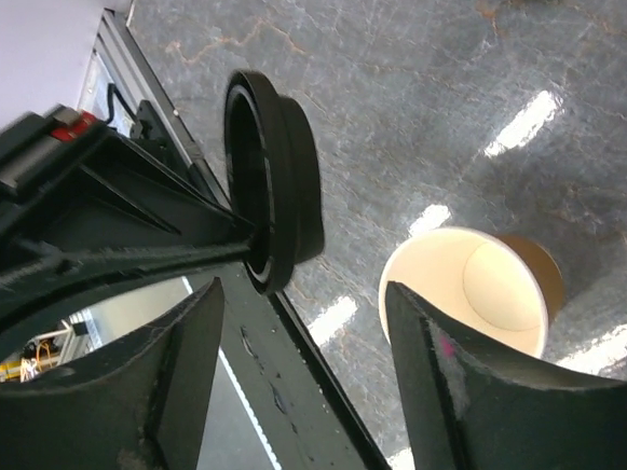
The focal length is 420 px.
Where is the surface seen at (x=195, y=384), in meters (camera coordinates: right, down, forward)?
(-0.030, 0.039, 0.109)

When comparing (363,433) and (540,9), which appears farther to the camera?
(363,433)

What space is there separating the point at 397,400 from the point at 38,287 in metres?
0.286

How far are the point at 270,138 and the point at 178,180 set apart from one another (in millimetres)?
73

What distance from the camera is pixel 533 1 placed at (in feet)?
0.847

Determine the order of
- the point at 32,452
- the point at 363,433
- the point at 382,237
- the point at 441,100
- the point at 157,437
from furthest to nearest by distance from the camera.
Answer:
the point at 363,433 > the point at 382,237 > the point at 441,100 > the point at 157,437 > the point at 32,452

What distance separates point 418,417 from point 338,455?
33.7cm

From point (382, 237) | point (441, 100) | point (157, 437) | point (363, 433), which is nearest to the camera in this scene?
point (157, 437)

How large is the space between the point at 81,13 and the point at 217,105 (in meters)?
0.378

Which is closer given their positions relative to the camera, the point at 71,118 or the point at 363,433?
the point at 71,118

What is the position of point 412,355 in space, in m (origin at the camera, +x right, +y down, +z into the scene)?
(0.026, 0.031, 0.109)

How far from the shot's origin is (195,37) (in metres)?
0.508

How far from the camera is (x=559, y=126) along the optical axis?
25.5 centimetres

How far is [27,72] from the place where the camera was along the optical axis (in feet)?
2.279

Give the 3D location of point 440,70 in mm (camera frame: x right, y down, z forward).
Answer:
(92, -118, 303)

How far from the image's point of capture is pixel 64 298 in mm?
171

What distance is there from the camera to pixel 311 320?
41.2 cm

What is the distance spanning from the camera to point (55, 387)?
0.062 meters

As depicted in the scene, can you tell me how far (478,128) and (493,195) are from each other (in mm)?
47

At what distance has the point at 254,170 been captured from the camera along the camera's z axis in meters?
0.199

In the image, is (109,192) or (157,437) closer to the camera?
(157,437)

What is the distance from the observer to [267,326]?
45.7 centimetres
